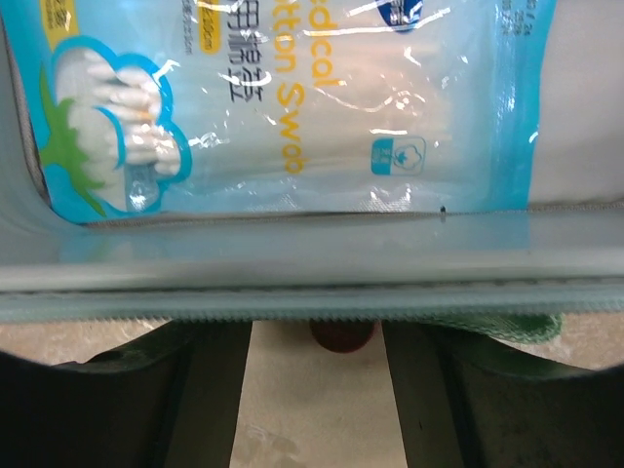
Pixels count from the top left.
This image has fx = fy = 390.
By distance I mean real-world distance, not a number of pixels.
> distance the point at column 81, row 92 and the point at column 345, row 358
0.139 metres
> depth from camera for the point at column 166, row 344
0.081 metres
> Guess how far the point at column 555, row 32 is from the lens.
0.120 metres
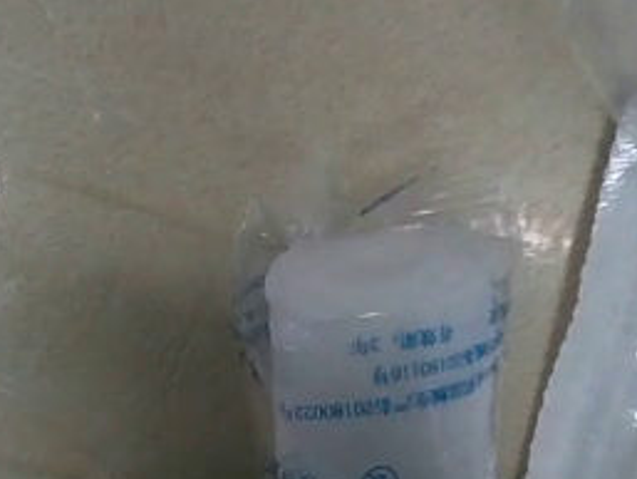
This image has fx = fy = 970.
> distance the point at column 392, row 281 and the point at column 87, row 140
0.046 metres
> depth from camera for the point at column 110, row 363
0.140 metres
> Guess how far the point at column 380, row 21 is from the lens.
0.129 metres
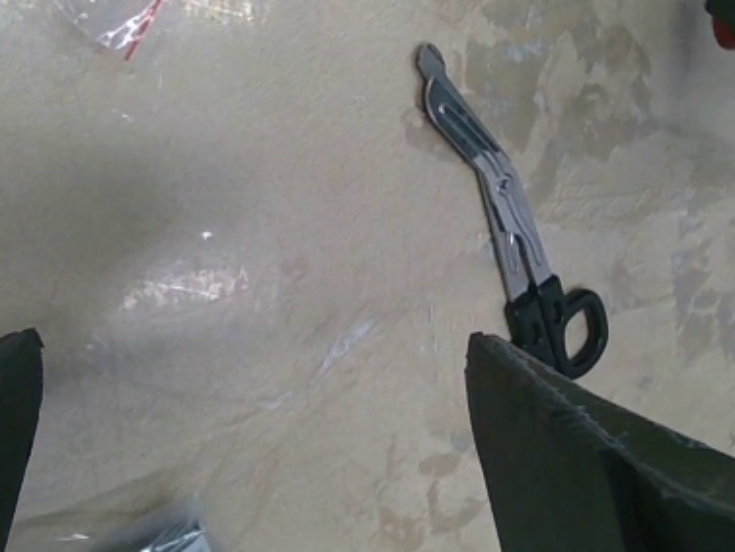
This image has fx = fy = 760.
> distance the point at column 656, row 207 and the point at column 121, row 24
0.233 metres
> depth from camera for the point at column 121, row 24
0.173 metres
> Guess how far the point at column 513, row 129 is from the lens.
0.263 metres
